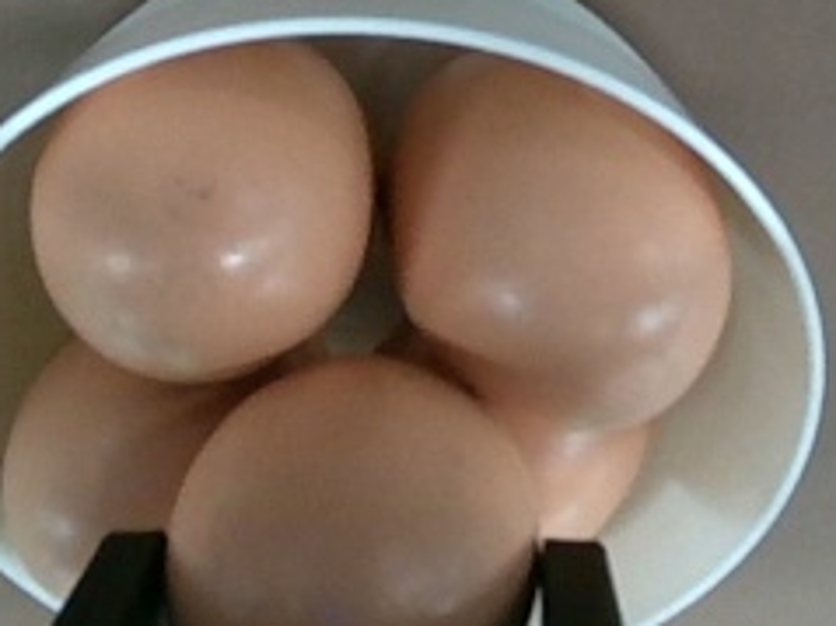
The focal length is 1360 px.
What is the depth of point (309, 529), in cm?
14.0
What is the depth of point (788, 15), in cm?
19.0
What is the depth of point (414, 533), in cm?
14.1
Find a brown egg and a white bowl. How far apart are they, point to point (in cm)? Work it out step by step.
Brown egg: pixel (208, 183), depth ≈ 14.5 cm
White bowl: pixel (386, 8), depth ≈ 14.3 cm
Offset across the image ≈ 2.7 cm
Depth offset = 14.5 - 14.3 = 0.2 cm
Distance = sqrt(offset across the image^2 + depth offset^2) = sqrt(2.7^2 + 0.2^2) = 2.7 cm
